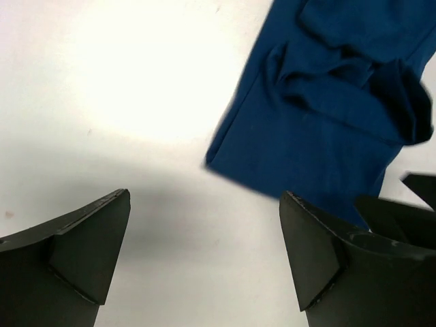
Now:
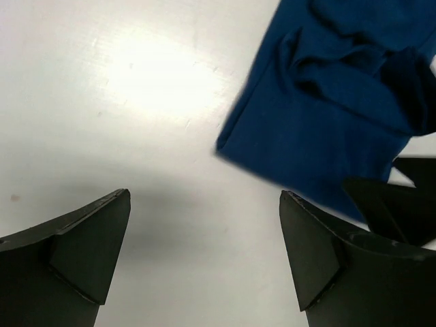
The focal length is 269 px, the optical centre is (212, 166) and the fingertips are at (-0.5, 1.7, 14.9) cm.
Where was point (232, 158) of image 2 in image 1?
[222, 172]
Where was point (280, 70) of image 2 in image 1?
[267, 85]
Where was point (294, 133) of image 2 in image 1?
[283, 145]
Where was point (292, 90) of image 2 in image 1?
[280, 104]
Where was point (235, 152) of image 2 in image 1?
[224, 166]
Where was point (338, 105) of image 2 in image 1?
[327, 118]
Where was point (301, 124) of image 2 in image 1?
[290, 137]
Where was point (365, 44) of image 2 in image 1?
[352, 57]
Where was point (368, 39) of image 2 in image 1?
[356, 51]
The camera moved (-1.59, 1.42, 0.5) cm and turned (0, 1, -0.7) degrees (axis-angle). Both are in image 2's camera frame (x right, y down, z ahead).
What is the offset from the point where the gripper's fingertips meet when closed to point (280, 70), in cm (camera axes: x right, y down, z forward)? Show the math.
In image 1: (267, 85)
Lens distortion: small
Without the rotation = (267, 85) rotated by (0, -1, 0.7) degrees = (263, 86)
Parallax in x = 263 - 280 = -17 px
Pixels from centre = 263 - 212 = 51 px
Depth = (focal length × move right - pixels from centre × move ahead) / parallax = (269 × (-1.59) - 51 × 0.5) / (-17) = (-427.71 - 25.5) / (-17) = -453.21 / (-17) = 26.7 cm
Right of the camera = (x - centre x) × depth / focal length = (280 - 212) × 26.7 / 269 = 6.7 cm
Down from the camera = (y - centre y) × depth / focal length = (70 - 166) × 26.7 / 269 = -9.5 cm
Offset = (right, down, depth) - fingertips = (6.7, -9.5, 26.7) - (-0.5, 1.7, 14.9) = (7.2, -11.2, 11.8) cm
Between the fingers? no
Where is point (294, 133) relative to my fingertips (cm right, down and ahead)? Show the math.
In image 1: (283, 145)
Lens distortion: small
Without the rotation = (283, 145) rotated by (0, -1, 0.7) degrees = (278, 146)
Parallax in x = 278 - 294 = -16 px
Pixels from centre = 278 - 212 = 66 px
Depth = (focal length × move right - pixels from centre × move ahead) / parallax = (269 × (-1.59) - 66 × 0.5) / (-16) = (-427.71 - 33) / (-16) = -460.71 / (-16) = 28.8 cm
Right of the camera = (x - centre x) × depth / focal length = (294 - 212) × 28.8 / 269 = 8.8 cm
Down from the camera = (y - centre y) × depth / focal length = (133 - 166) × 28.8 / 269 = -3.5 cm
Offset = (right, down, depth) - fingertips = (8.8, -3.5, 28.8) - (-0.5, 1.7, 14.9) = (9.3, -5.2, 13.9) cm
Between the fingers? no
